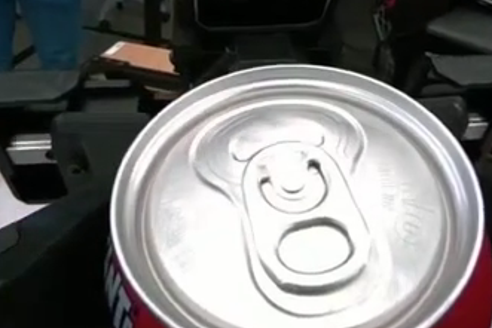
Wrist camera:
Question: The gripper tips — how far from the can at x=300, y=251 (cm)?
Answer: 3.8 cm

